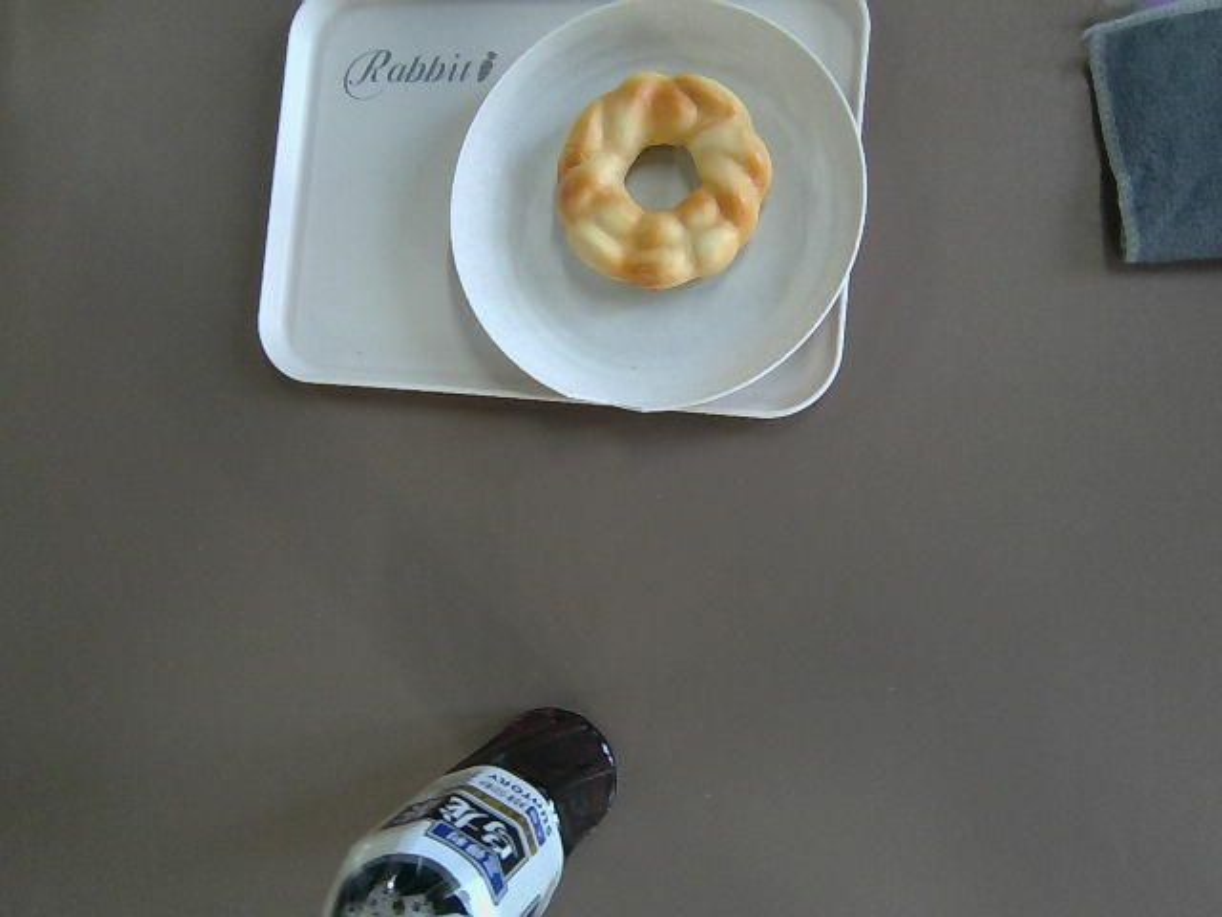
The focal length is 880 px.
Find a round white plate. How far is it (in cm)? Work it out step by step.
Location: (766, 287)
Opposite edges: (451, 205), (865, 205)
Size in the image = 865 − 451 = 414 px
True size ≈ 20.0 cm
Distance = focal length × true size ÷ size in the image = 880 × 20.0 ÷ 414 = 42.5 cm
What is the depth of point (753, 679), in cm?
42.5
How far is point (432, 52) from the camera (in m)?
0.48
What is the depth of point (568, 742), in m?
0.40
